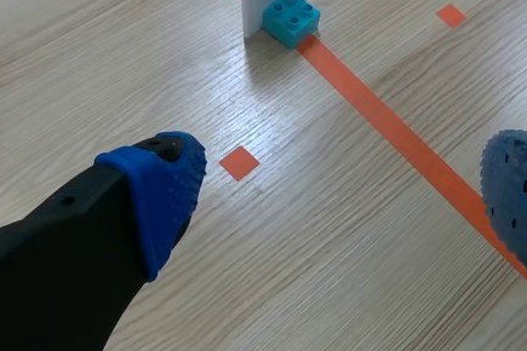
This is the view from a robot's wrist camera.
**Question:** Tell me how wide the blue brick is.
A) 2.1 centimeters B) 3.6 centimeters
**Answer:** B

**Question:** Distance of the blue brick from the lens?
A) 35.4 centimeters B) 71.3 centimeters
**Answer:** A

